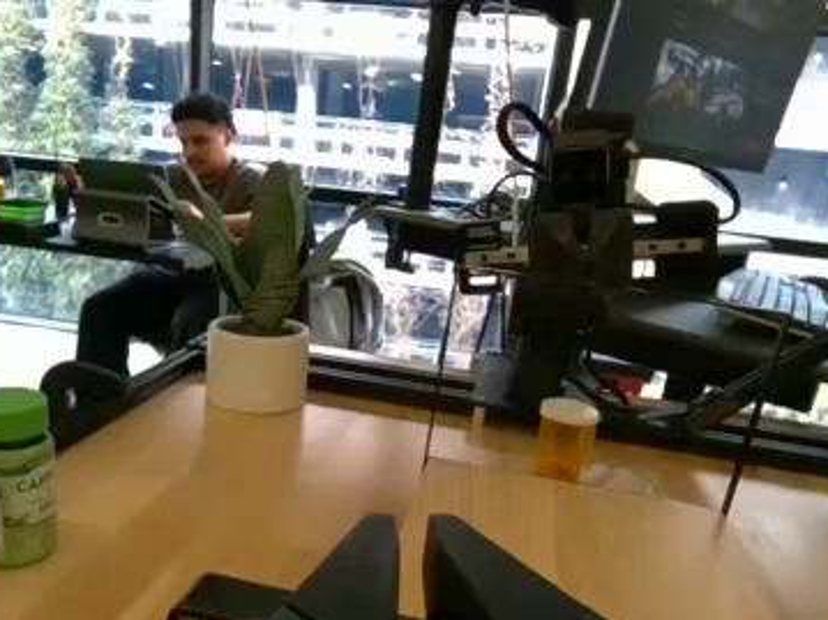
I need the approach-axis distance from the fingertips to the green-capped medicine bottle seen at [5, 413]. Report lengths in inches.
Roughly 11.2 inches.
Where does the green-capped medicine bottle seen at [5, 413] sit laterally compared with the fingertips in inches?
7.7 inches to the left.
